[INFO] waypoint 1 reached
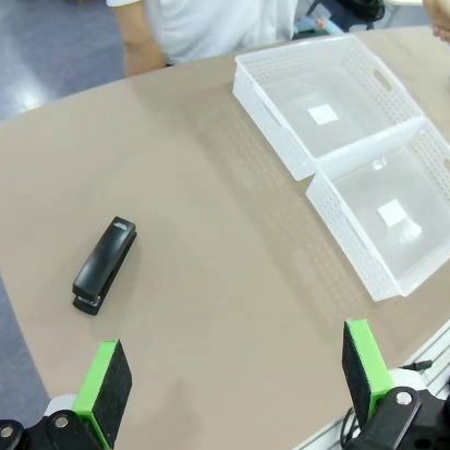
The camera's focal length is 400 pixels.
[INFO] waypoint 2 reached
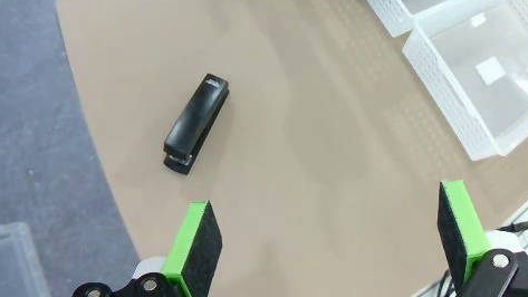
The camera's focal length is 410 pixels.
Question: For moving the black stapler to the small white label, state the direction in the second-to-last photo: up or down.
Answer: up

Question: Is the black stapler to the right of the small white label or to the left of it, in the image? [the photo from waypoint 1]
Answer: left

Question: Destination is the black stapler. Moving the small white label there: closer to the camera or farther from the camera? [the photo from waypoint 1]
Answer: closer

